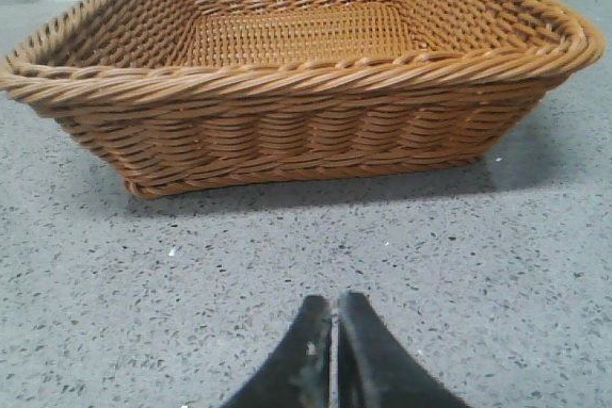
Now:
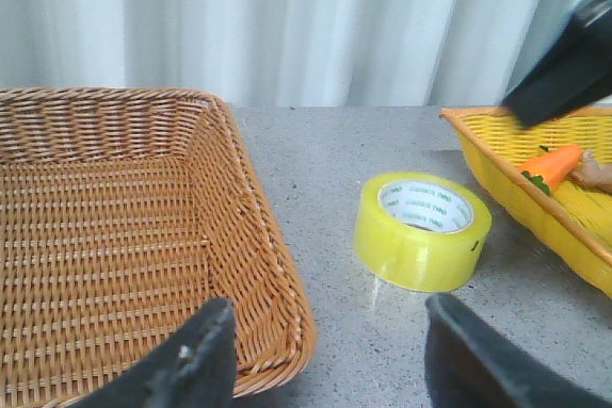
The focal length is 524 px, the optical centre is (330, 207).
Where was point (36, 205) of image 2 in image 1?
[253, 34]
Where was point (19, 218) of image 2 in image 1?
[239, 42]
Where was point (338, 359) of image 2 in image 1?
[610, 141]
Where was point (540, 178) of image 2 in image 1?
out of view
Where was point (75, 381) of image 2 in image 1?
hidden
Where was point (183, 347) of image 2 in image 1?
on the gripper
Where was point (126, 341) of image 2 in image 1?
hidden
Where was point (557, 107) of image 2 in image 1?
moved
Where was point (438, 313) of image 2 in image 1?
on the gripper
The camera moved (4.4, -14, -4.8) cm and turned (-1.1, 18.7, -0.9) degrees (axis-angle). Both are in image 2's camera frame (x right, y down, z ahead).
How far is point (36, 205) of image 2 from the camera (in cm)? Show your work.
Same point in image 1: (253, 34)
Lens distortion: small
Corrected for the turn = (253, 34) rotated by (1.1, -18.7, 0.9) degrees = (64, 0)
Disparity in y = 0 - 205 = -205 px
Pixels from centre = 0 - 207 = -207 px
Depth = (focal length * move down - pixels from centre * move ahead) / disparity = (524 * (-14) - (-207) * (-4.8)) / (-205) = (-7336 - 993.6) / (-205) = -8329.6 / (-205) = 40.6 cm
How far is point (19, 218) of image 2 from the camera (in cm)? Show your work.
Same point in image 1: (239, 42)
Lens distortion: small
Corrected for the turn = (239, 42) rotated by (1.1, -18.7, 0.9) degrees = (47, 7)
Disparity in y = 7 - 218 = -211 px
Pixels from centre = 7 - 207 = -200 px
Depth = (focal length * move down - pixels from centre * move ahead) / disparity = (524 * (-14) - (-200) * (-4.8)) / (-211) = (-7336 - 960) / (-211) = -8296 / (-211) = 39.3 cm
